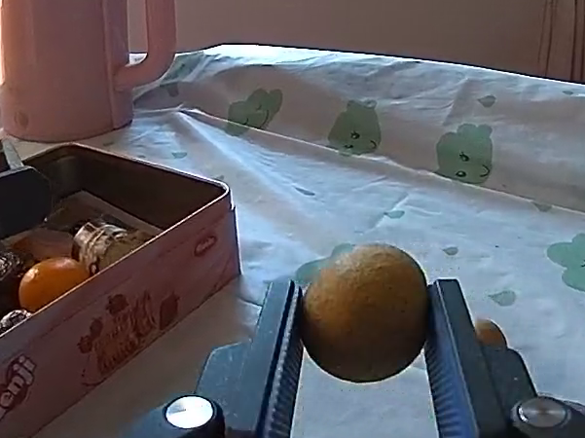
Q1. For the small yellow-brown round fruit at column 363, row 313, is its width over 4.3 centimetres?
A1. No

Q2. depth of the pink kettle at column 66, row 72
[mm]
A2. Maybe 484 millimetres.

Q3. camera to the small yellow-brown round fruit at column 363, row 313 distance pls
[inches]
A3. About 4.2 inches.

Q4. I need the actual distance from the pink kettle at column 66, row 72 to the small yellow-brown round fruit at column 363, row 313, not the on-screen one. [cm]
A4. It comes to 46.7 centimetres.

